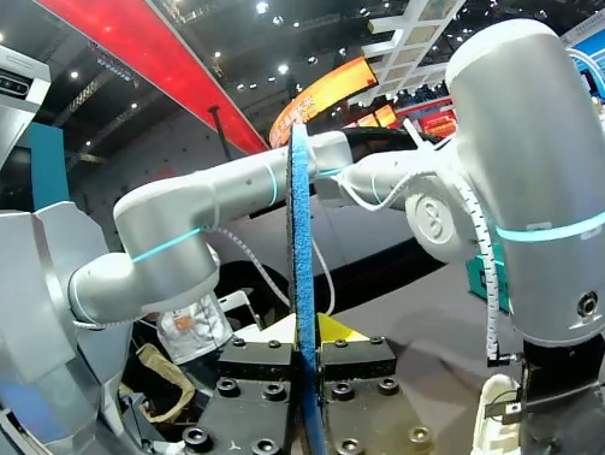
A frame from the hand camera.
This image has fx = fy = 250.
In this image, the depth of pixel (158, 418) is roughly 112.8 centimetres.
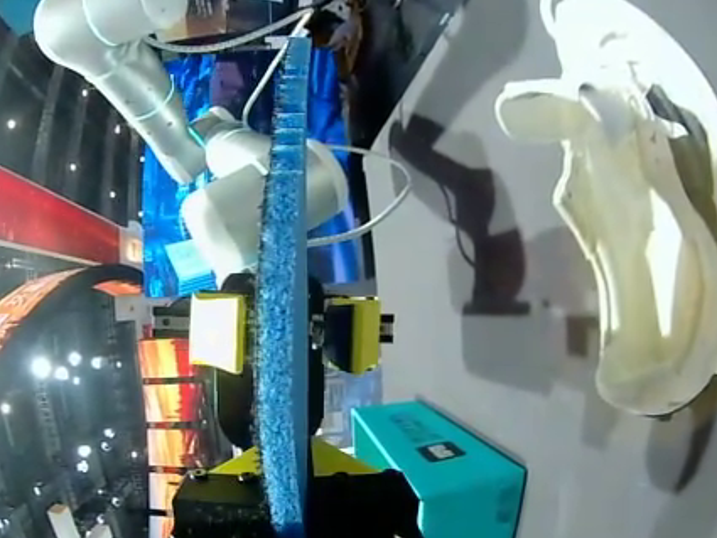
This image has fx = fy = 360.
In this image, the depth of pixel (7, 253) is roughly 297.8 centimetres.
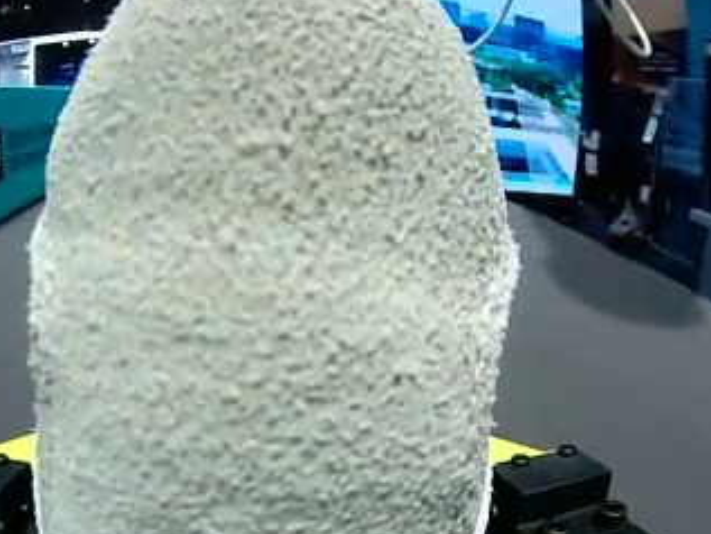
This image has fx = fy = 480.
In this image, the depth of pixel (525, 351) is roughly 23.0 centimetres.
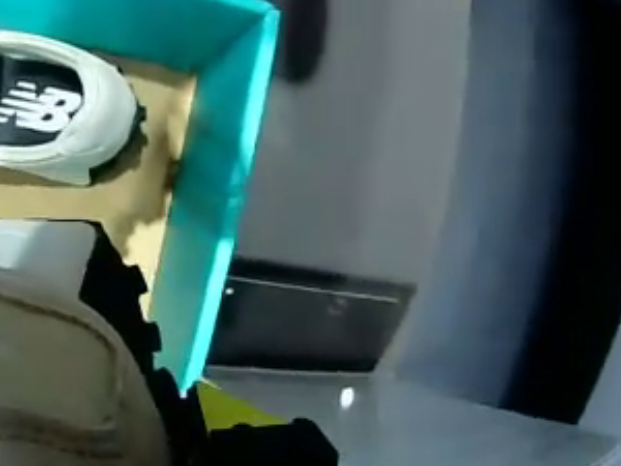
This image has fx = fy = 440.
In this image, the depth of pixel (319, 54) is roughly 36.5 centimetres.
